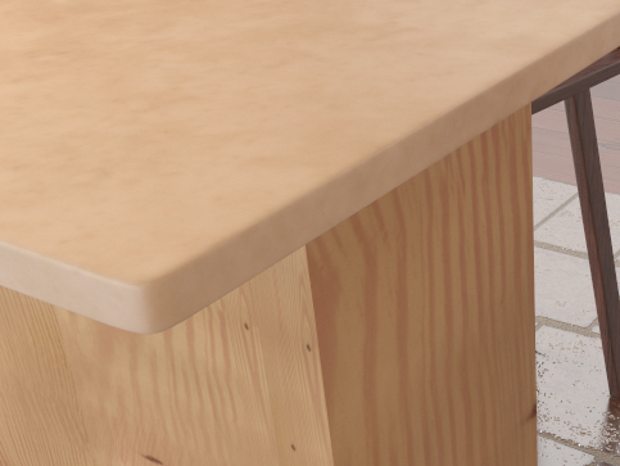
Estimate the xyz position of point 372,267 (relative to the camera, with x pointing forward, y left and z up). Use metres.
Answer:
(1.50, -0.08, -0.05)

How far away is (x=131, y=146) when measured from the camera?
915mm

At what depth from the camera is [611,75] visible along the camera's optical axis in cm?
220

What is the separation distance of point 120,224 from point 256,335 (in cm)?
74

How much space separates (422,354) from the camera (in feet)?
5.39

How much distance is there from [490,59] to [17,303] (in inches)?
43.6

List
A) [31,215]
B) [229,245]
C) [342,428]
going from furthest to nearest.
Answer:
[342,428], [31,215], [229,245]

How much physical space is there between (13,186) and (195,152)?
135 millimetres

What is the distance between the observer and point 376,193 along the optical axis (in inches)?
34.1

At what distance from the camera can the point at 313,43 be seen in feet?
3.67

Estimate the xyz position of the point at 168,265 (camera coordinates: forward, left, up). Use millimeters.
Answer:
(725, 88, -21)

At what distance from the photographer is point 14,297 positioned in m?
1.89

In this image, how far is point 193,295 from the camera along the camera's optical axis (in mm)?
737

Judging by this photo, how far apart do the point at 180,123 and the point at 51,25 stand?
1.24 ft

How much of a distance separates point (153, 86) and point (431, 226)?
635 millimetres

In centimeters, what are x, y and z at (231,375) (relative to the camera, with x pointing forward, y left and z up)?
(159, 11, -20)

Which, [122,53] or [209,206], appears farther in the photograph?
[122,53]

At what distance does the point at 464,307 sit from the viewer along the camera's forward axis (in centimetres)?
170

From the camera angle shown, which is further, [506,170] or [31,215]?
[506,170]

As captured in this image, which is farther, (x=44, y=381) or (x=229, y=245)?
(x=44, y=381)

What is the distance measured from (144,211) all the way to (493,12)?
51 cm

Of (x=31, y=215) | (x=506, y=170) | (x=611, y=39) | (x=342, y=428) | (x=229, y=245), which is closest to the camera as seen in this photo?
(x=229, y=245)

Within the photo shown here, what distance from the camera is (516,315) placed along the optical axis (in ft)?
6.05
